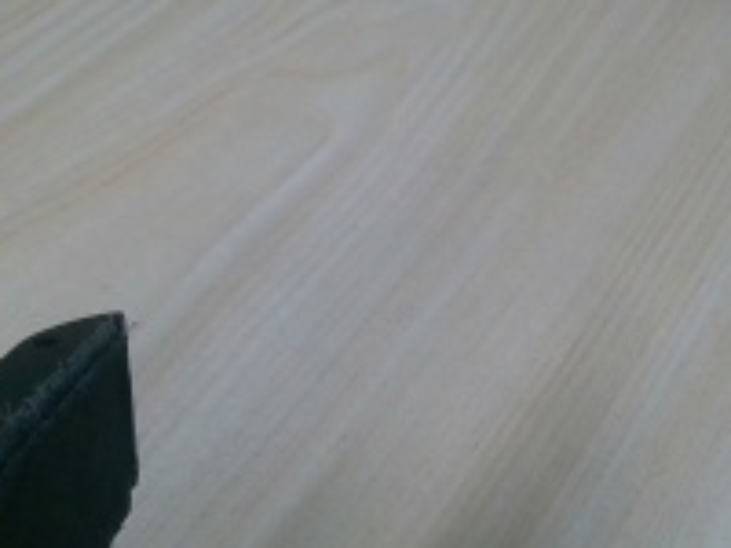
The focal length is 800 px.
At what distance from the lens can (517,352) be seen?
0.511 ft

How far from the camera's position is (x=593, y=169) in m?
0.184

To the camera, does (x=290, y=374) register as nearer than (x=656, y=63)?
Yes

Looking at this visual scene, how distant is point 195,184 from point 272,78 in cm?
3.7

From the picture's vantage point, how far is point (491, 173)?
0.182 m

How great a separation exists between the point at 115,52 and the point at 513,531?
145 millimetres

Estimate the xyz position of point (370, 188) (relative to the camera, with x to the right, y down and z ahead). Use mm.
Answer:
(1, -19, 177)

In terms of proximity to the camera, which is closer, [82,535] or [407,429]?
[82,535]

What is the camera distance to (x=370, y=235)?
170mm

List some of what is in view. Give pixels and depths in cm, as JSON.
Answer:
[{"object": "tabletop", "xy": [367, 199], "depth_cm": 17.5}]

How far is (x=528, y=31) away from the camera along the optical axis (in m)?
0.210

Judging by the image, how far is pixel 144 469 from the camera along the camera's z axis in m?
0.139

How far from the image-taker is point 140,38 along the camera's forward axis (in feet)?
0.658

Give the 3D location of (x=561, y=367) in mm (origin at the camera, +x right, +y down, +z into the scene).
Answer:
(38, 18, 155)

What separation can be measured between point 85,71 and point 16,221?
0.151 feet

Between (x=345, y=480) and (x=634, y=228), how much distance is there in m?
0.086

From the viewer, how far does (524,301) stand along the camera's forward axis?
0.534 ft

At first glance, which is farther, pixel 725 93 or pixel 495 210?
pixel 725 93
